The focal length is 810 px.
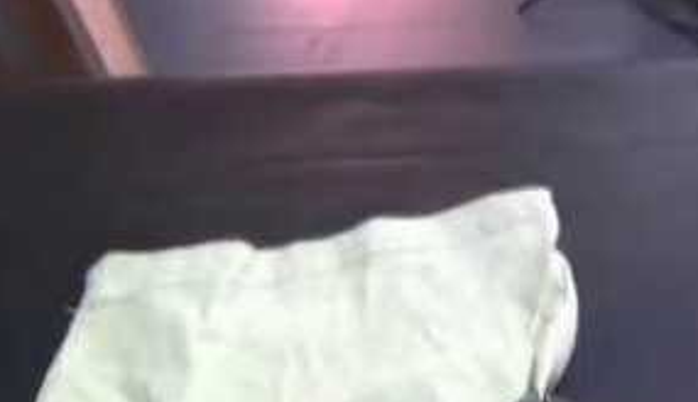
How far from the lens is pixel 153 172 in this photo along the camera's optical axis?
1.239 feet

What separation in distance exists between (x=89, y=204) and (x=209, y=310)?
106 millimetres

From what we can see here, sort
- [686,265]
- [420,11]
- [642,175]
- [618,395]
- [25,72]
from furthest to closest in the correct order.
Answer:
[420,11], [25,72], [642,175], [686,265], [618,395]

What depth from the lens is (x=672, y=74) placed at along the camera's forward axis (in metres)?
0.362

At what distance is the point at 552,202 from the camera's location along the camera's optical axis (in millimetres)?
304

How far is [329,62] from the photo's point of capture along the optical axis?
2384mm

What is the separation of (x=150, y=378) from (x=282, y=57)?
2.256m

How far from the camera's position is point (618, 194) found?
300 mm

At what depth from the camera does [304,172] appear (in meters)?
0.354

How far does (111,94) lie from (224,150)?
0.099 metres

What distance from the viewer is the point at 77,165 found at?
39.7cm

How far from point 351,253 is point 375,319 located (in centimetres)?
3.5

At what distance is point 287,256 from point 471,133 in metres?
0.101

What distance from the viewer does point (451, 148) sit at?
0.347 m

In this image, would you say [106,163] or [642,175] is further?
[106,163]

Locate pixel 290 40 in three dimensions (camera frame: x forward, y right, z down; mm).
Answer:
(2551, -166, -487)

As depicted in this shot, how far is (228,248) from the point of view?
1.042 ft

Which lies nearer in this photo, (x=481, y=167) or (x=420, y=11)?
(x=481, y=167)

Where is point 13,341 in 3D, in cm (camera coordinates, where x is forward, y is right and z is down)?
(30.8, -11.5, 5.0)

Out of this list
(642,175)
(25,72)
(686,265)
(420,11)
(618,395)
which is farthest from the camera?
(420,11)

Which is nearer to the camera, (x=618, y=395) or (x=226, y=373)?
(x=618, y=395)

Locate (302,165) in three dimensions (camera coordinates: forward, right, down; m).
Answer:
(0.359, -0.018, -0.015)

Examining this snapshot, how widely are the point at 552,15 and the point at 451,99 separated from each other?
2.081m
